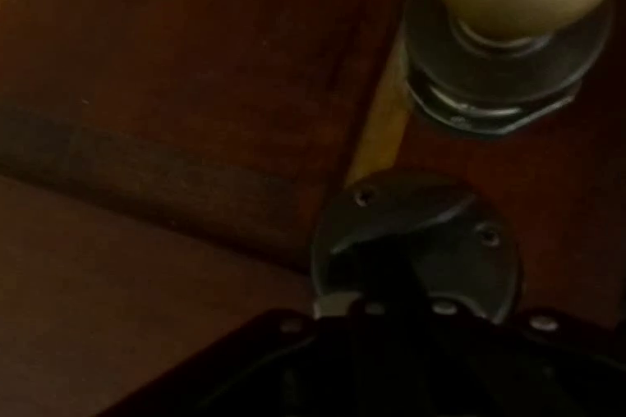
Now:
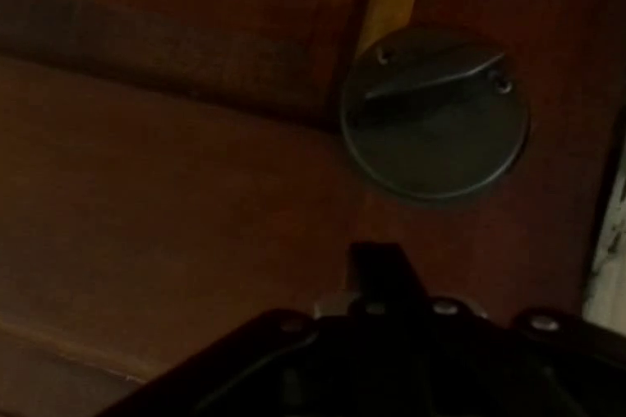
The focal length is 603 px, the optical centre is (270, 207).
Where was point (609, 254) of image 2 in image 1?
out of view
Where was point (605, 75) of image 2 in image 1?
[608, 234]
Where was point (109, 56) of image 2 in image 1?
[99, 180]
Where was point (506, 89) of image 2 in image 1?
[493, 242]
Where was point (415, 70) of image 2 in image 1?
[393, 214]
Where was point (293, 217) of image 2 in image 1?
hidden
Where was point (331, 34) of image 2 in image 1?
[319, 172]
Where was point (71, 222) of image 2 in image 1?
[25, 347]
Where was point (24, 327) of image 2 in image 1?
out of view
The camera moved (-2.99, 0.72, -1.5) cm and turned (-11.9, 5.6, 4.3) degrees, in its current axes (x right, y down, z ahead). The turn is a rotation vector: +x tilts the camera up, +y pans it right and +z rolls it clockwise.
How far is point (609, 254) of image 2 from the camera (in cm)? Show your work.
Match in image 1: out of view, so can't triangulate
Estimated depth ~ 19.8 cm
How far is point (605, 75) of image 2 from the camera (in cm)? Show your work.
Match in image 1: (608, 234)
Lens distortion: small
Corrected for the turn = (608, 234) rotated by (11.9, -5.6, -4.3) degrees = (535, 87)
Disparity in x = 535 - 605 = -70 px
Pixels from centre = 535 - 270 = 265 px
Depth = (focal length * move right - pixels from centre * move ahead) / disparity = (603 * (-2.99) - 265 * (-1.5)) / (-70) = (-1802.97 - (-397.5)) / (-70) = -1405.47 / (-70) = 20.1 cm
